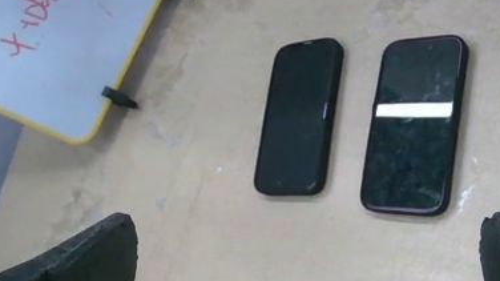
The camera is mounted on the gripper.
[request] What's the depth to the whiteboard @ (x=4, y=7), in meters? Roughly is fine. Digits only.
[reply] 0.65
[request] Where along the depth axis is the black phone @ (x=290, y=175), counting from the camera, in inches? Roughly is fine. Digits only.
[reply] 21
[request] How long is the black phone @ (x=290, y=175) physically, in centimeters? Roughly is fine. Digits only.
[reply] 15
